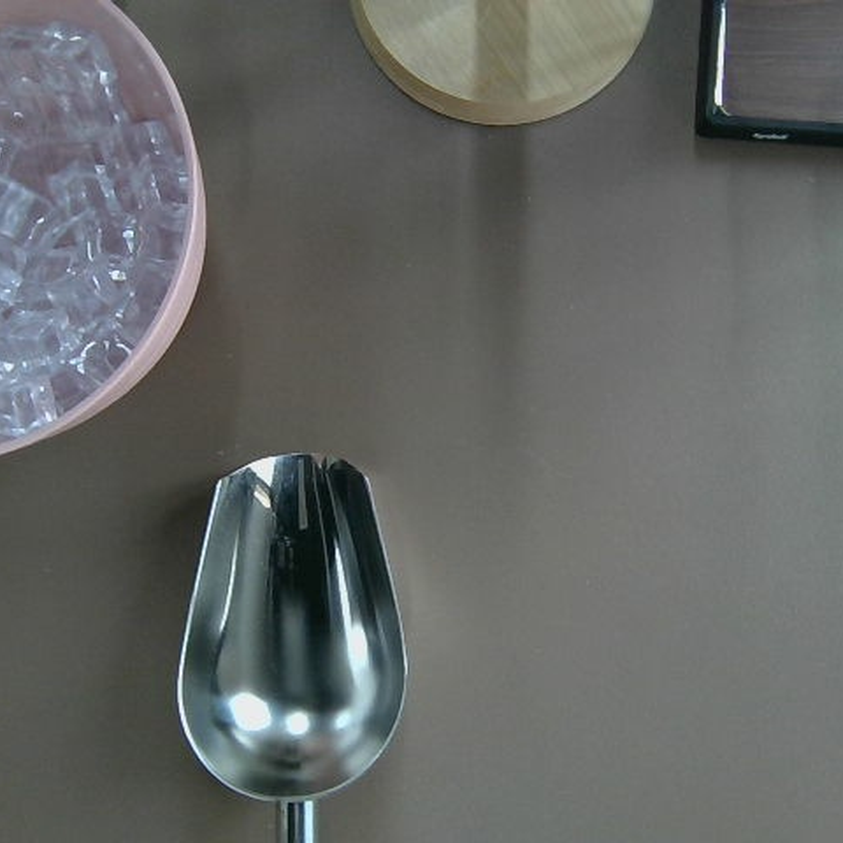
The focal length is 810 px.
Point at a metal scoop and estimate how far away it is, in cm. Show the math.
Pixel: (294, 645)
Edge pixels: (274, 799), (323, 457)
Size in the image = sqrt((323 - 274)**2 + (799 - 457)**2) = 345 px
Actual size ~ 14.6 cm
Depth = focal length * actual size / size in the image = 810 * 14.6 / 345 = 34.3 cm
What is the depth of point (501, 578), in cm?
38.4
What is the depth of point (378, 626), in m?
0.353
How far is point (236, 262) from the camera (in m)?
0.396
